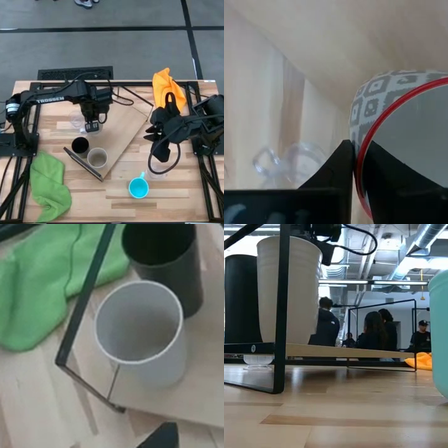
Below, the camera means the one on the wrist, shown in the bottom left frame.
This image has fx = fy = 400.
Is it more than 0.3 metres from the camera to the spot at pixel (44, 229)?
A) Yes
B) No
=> A
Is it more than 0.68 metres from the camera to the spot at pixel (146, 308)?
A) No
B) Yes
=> A
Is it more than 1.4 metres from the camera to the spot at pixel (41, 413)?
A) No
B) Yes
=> A
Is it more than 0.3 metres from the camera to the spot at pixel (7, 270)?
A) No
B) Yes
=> B
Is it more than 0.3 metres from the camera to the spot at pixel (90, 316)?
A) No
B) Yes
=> B
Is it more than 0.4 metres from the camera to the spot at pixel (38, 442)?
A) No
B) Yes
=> B
